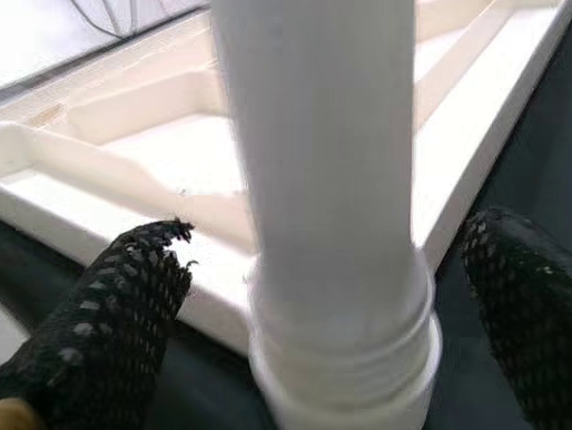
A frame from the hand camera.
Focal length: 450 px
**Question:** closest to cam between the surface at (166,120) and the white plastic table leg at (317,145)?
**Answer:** The white plastic table leg at (317,145)

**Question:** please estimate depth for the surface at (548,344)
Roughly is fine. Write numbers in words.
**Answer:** Three inches

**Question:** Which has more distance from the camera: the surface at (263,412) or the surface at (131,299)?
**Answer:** The surface at (263,412)

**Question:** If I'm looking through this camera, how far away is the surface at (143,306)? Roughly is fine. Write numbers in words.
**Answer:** Three inches

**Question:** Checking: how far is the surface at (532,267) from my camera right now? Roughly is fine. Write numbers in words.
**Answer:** Three inches

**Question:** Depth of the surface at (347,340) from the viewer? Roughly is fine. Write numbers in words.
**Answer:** Three inches

